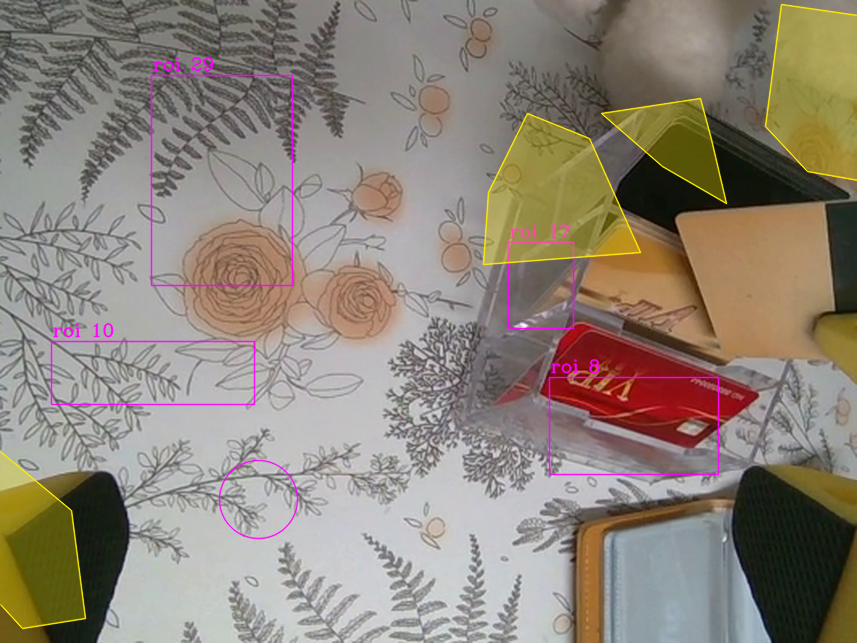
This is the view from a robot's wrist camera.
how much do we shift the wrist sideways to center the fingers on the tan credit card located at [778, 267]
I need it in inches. right: 4.2 inches
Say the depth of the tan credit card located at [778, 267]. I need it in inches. 7.3 inches
